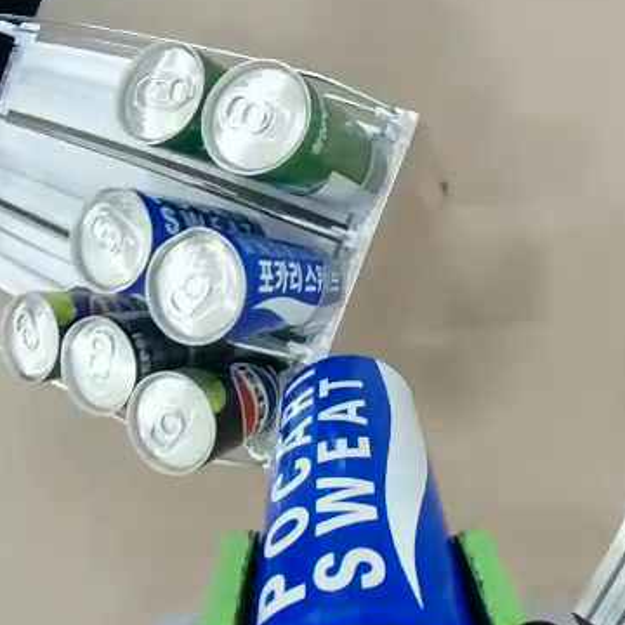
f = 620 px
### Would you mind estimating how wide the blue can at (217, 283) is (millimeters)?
47 mm

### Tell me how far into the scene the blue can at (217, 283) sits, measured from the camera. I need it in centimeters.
26.7 cm

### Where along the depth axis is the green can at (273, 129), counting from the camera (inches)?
9.9 in

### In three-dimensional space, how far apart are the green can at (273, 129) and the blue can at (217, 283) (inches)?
2.8 in

